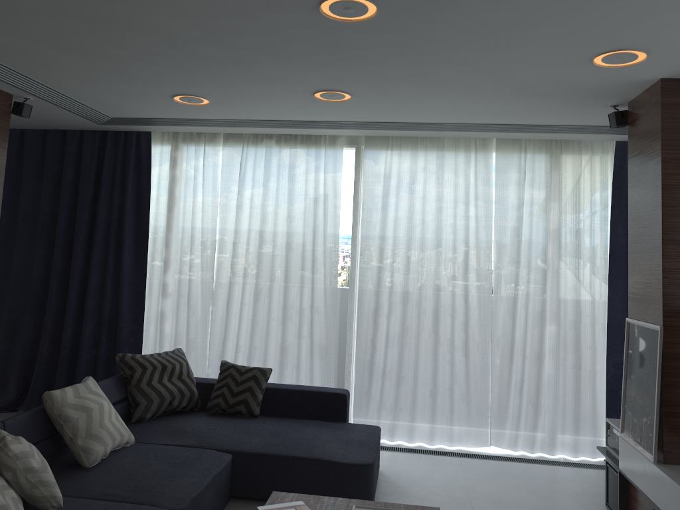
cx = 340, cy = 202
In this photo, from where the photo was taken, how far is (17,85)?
397 cm

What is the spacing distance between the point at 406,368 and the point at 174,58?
3086 mm

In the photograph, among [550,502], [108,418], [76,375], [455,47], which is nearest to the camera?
[455,47]

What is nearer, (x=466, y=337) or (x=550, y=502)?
(x=550, y=502)

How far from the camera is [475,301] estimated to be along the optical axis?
16.0ft

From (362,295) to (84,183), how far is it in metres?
2.71

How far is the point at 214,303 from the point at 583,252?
10.4 ft

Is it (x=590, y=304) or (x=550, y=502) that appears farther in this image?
(x=590, y=304)

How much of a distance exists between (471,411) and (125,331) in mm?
3028

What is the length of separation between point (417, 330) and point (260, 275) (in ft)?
4.67

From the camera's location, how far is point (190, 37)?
9.69 ft

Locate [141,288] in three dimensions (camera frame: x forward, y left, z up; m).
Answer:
(5.21, 1.76, -0.76)

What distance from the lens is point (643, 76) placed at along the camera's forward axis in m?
3.22

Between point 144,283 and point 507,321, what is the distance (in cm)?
314

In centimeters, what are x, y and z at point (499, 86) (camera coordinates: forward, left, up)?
(352, -95, 70)

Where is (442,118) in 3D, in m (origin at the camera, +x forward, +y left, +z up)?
(4.34, -0.76, 0.62)

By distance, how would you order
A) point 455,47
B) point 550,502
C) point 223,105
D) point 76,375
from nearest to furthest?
point 455,47 < point 550,502 < point 223,105 < point 76,375

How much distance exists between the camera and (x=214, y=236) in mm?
5228

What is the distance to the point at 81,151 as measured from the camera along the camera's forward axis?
544cm

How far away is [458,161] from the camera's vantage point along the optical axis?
4992 mm

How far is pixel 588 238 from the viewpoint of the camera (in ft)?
15.8

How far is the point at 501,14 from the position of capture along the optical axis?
251 centimetres

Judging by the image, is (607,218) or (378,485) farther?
(607,218)
